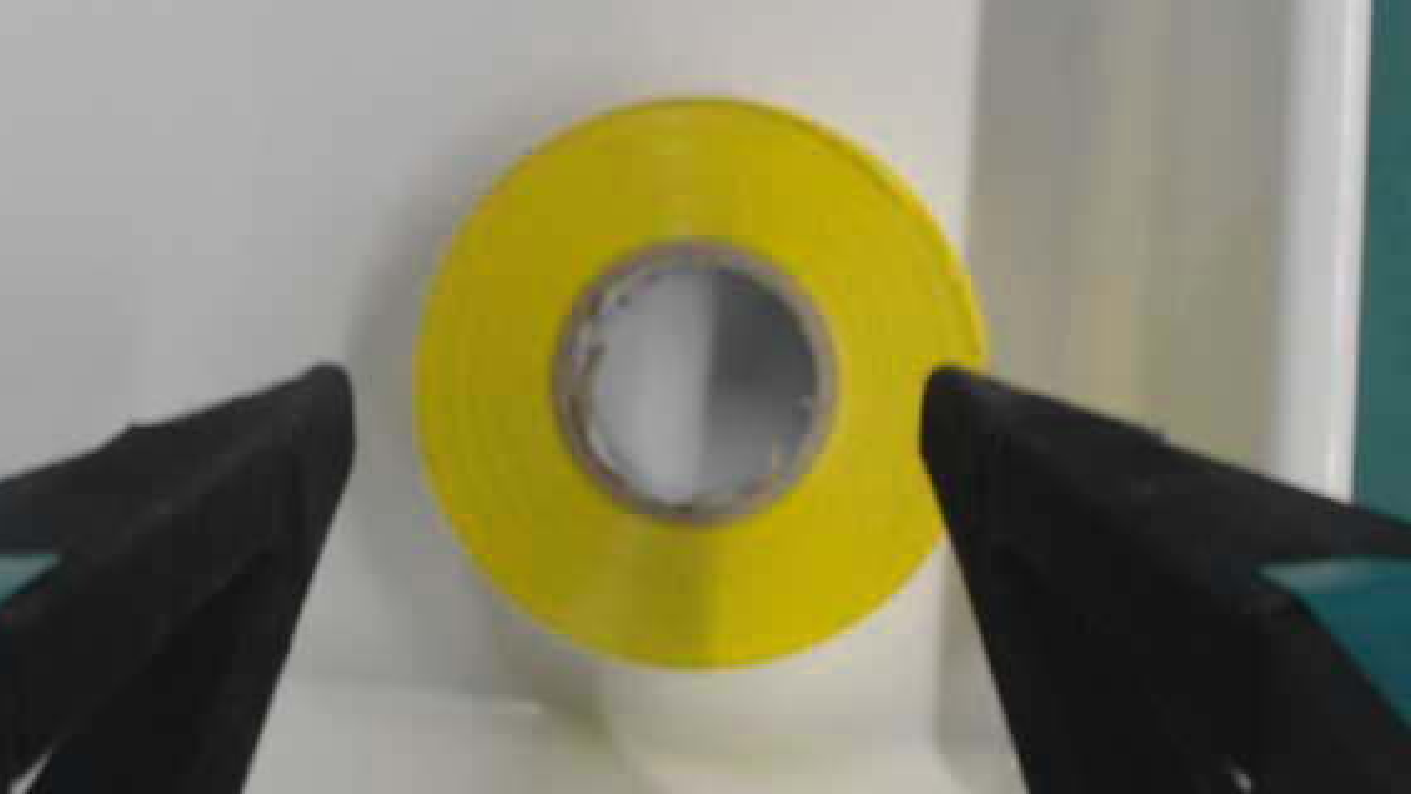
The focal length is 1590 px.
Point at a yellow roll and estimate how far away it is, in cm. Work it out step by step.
Location: (752, 585)
Edge pixels: (624, 657), (761, 105)
Size in pixels = √((761 - 624)² + (657 - 105)²) = 569 px
Real size ≈ 7.3 cm
Depth = focal length × real size / size in pixels = 1590 × 7.3 / 569 = 20.4 cm
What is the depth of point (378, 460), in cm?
22.9
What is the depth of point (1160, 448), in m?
0.128
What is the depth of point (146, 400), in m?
0.233
